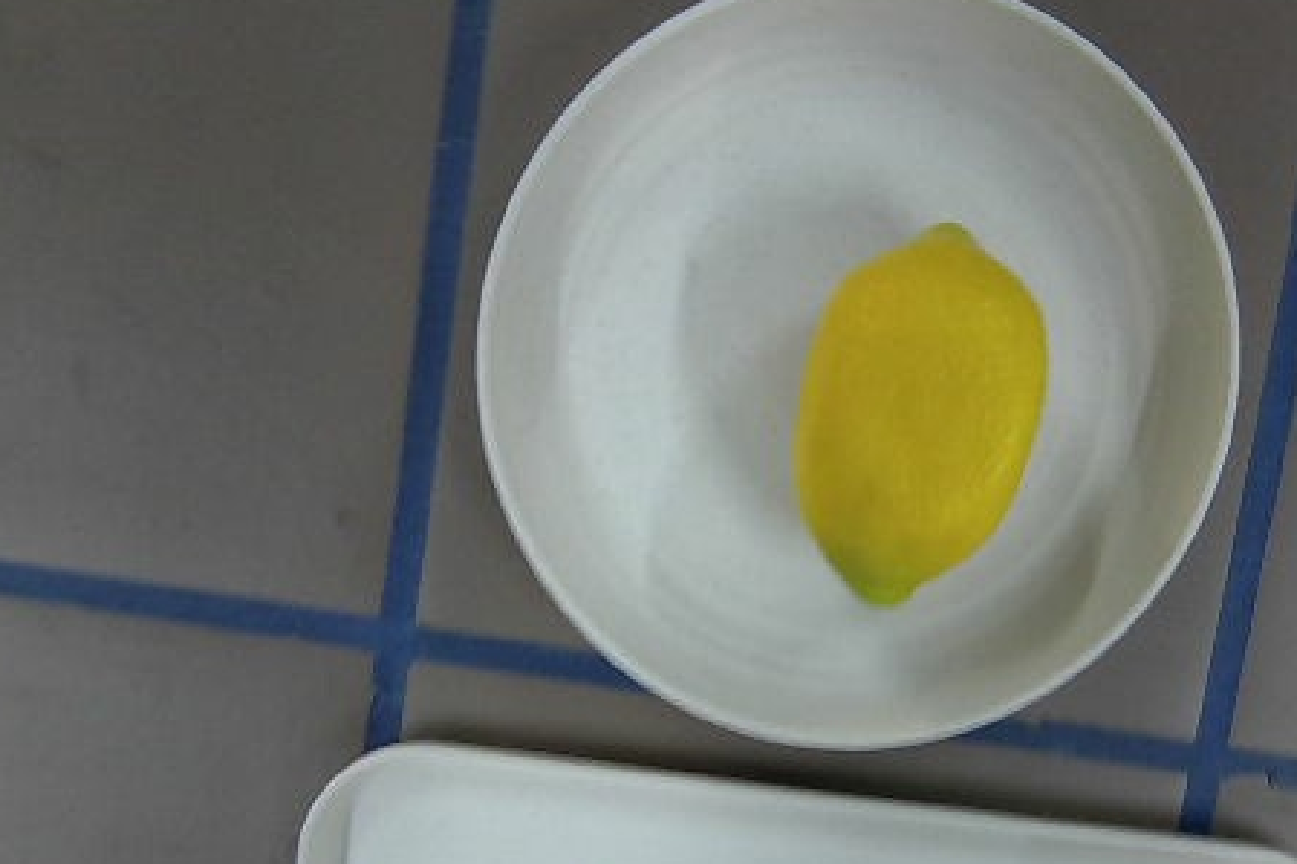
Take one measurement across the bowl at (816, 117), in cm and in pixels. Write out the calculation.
Actual span ≈ 19.7 cm
Edge pixels: (478, 356), (1237, 356)
Span in pixels = 1237 − 478 = 759 px
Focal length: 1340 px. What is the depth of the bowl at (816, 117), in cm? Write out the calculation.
Distance from the camera = focal length × actual span ÷ span in pixels = 1340 × 19.7 ÷ 759 = 34.8 cm
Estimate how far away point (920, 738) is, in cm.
36.5
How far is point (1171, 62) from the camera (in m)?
0.362
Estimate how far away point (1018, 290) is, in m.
0.321
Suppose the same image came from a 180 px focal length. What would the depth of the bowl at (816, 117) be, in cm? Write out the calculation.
Distance from the camera = focal length × actual span ÷ span in pixels = 180 × 19.7 ÷ 759 = 4.7 cm
